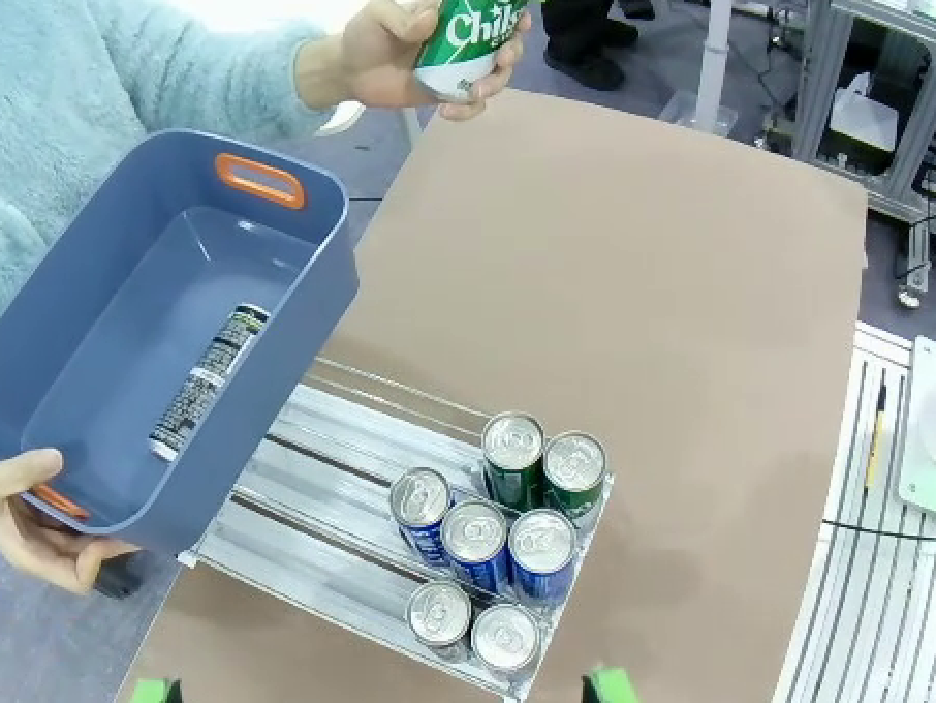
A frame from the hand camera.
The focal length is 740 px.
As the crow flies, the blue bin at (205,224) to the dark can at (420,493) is 286 mm.
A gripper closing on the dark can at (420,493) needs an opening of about 41 mm.
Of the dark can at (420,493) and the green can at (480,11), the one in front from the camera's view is the green can.
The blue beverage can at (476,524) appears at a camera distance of 572 mm.
